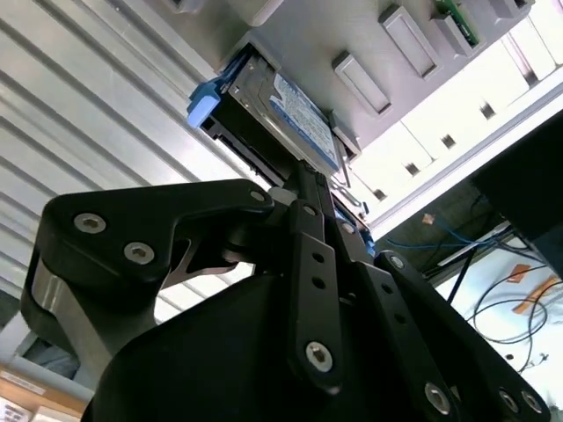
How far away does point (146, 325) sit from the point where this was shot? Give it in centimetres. Roughly 7.2 centimetres.
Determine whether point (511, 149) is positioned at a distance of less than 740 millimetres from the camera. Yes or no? no
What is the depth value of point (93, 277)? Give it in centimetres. I'd estimate 6.9 centimetres.
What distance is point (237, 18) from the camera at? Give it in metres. The camera is 0.265 metres from point (237, 18).
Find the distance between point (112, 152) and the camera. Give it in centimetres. I'd estimate 33.2 centimetres.
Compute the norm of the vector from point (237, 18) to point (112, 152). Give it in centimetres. Estimated: 17.1 centimetres.
